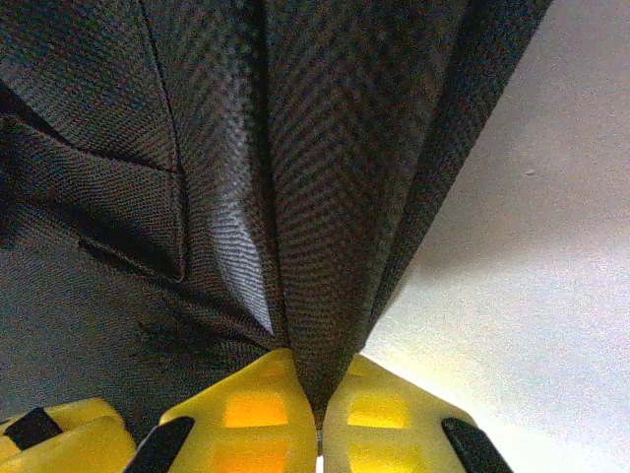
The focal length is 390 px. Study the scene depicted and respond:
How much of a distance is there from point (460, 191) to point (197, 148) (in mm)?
53

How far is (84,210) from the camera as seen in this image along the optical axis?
12.2cm

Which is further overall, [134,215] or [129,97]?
[134,215]

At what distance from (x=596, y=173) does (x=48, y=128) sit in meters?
0.135

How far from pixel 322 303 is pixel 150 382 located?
111 mm

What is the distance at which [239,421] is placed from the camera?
72mm

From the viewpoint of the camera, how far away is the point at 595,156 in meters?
0.064

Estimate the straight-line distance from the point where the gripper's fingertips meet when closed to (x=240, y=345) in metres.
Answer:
0.029

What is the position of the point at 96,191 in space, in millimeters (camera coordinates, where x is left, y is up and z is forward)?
(65, 13, 115)

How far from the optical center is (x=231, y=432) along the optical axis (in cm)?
6.0

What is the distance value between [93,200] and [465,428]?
0.380ft

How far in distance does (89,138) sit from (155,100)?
0.030m

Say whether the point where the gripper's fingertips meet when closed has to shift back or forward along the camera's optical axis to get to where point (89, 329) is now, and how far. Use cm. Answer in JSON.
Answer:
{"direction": "forward", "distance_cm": 5.6}

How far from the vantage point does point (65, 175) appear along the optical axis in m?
0.117

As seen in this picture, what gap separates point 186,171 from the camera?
9.3cm

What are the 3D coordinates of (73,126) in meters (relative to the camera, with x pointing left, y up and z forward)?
(0.065, 0.030, 0.103)

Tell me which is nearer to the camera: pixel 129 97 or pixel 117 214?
pixel 129 97

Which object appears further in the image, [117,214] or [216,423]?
[117,214]

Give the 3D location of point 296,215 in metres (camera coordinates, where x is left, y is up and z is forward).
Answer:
(0.002, 0.003, 0.059)

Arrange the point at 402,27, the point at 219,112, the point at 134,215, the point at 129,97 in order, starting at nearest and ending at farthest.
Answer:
the point at 402,27 < the point at 219,112 < the point at 129,97 < the point at 134,215

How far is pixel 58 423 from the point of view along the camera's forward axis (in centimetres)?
12.8

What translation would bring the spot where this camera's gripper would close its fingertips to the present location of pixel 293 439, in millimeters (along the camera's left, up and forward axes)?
(4, 3, -36)

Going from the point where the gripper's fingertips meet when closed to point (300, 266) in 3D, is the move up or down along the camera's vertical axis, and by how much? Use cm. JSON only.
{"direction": "up", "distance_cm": 2.9}

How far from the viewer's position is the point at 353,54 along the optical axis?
4.2 cm

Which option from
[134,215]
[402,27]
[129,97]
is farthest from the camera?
[134,215]

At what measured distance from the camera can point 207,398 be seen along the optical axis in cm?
7.0

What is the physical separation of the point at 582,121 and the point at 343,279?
4.7 centimetres
